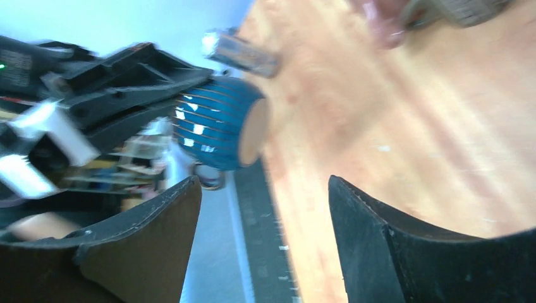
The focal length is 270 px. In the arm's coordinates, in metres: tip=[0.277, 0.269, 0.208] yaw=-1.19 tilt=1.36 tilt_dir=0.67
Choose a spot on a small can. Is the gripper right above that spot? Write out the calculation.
Small can: at (229, 50)
Going straight down, the gripper lands at: (426, 208)
Offset right in the image ≈ -0.221 m
Offset up in the image ≈ 0.281 m
Image right, in the arm's axes = (cos(yaw), sin(yaw)) = (cos(-1.19), sin(-1.19)) = (0.372, -0.928)
Image up, in the arm's axes = (-sin(yaw), cos(yaw)) = (0.928, 0.372)
Move = offset right * image right + offset up * image up = -0.221 * (0.372, -0.928) + 0.281 * (0.928, 0.372) = (0.179, 0.310) m
Target = tip + move = (0.277, 0.269) + (0.179, 0.310) = (0.456, 0.579) m
Length of the move = sqrt(0.179^2 + 0.310^2) = 0.358 m
Lined up (within 0.02 m)? 0.358 >= 0.02, so no
